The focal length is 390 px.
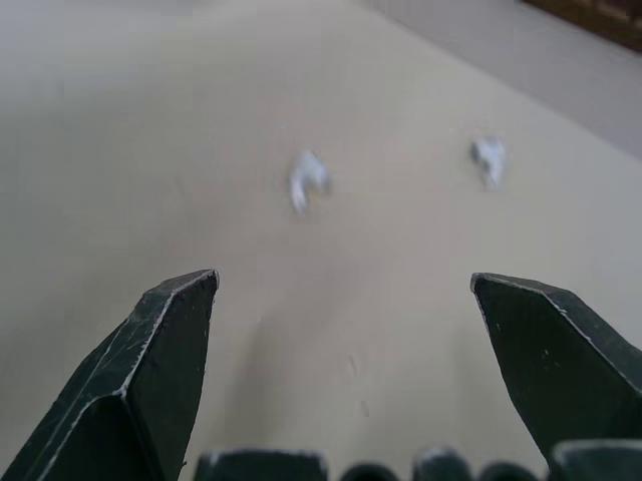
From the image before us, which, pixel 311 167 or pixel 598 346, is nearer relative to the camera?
pixel 598 346

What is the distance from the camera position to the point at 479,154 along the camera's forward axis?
0.699 ft

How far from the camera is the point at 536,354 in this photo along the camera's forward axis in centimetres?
7.7

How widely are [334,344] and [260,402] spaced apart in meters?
0.031

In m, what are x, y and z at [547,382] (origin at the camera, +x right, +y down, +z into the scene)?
(0.043, 0.027, 0.074)

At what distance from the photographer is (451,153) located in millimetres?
210

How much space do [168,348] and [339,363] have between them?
7.5cm

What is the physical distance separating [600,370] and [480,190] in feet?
0.488

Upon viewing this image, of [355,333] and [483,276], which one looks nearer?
[483,276]

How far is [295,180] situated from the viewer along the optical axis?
6.93 inches

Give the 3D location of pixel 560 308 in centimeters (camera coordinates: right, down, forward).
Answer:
(4.3, 1.2, 7.0)

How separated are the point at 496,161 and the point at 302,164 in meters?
0.108

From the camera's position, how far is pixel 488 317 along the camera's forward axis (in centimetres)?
9.6

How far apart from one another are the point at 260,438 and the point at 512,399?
6.9cm

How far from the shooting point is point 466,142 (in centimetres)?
21.8

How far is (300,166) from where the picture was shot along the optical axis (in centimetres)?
18.2

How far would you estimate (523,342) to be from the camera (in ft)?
0.266

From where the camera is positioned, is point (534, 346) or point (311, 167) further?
point (311, 167)

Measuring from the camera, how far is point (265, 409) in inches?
4.66

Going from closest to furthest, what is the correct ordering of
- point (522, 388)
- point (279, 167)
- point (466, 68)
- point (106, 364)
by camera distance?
point (106, 364), point (522, 388), point (279, 167), point (466, 68)

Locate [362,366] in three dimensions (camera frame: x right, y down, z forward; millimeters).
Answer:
(13, 42, 132)

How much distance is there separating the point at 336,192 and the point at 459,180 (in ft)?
0.222

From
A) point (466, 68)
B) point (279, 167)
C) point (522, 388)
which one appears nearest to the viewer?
point (522, 388)
